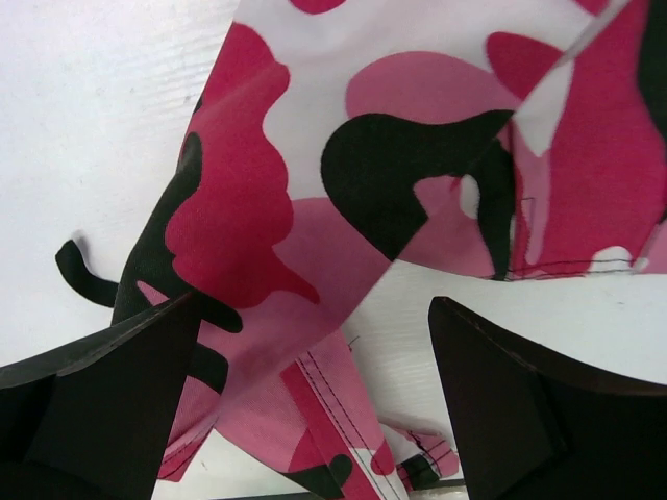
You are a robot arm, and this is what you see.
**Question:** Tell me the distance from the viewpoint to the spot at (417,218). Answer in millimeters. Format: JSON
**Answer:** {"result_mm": 148}

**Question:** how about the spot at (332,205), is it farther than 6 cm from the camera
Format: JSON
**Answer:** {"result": true}

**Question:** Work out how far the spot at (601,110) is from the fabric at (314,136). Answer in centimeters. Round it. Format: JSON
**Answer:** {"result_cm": 14}

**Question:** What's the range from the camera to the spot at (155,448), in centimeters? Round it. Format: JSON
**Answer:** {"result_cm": 11}

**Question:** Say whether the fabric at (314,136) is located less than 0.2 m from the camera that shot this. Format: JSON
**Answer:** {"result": true}

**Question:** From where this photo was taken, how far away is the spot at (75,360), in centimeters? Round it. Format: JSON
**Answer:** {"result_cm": 8}

